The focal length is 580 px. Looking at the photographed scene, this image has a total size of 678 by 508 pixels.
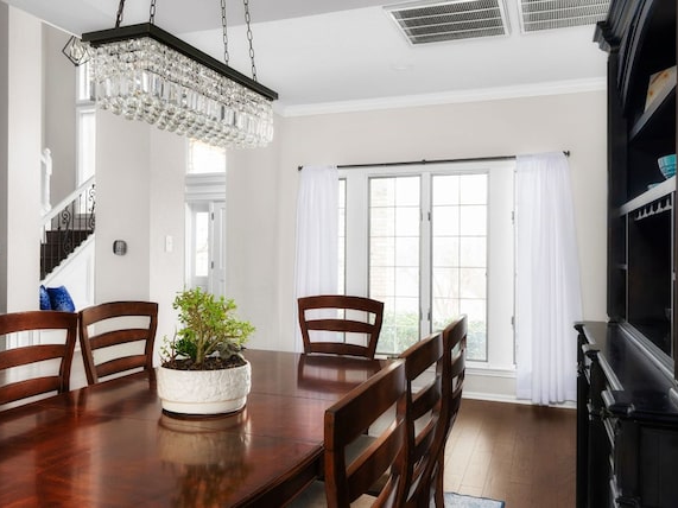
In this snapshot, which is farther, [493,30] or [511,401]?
[511,401]

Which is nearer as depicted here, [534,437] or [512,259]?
[534,437]

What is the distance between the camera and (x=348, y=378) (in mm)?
2376

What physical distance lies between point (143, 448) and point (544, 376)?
3.93m

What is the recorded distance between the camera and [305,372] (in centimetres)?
248

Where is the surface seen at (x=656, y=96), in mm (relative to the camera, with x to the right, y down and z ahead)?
(1160, -576, 2139)

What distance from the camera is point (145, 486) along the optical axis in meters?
1.24

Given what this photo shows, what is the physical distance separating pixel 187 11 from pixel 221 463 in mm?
2387

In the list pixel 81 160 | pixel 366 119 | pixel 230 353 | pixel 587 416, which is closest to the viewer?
pixel 230 353

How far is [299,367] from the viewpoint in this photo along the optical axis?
258 cm

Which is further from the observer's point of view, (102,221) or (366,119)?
(366,119)

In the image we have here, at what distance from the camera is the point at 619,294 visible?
279 cm

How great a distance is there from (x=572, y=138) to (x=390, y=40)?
1.90m

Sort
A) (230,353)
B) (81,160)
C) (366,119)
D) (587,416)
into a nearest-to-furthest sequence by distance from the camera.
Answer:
(230,353)
(587,416)
(366,119)
(81,160)

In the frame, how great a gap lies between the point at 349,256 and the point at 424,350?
402 cm

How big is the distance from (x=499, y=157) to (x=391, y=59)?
1363 millimetres

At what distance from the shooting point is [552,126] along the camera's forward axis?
4.82m

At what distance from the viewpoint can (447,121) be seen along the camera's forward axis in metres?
5.13

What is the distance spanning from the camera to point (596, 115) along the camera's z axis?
4.71m

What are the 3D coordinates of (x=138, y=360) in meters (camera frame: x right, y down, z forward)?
(-0.93, 0.49, 2.68)

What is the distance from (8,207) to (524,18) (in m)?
3.53

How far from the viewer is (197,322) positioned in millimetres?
1873

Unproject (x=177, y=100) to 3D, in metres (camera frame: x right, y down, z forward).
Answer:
(-0.61, -0.58, 2.18)
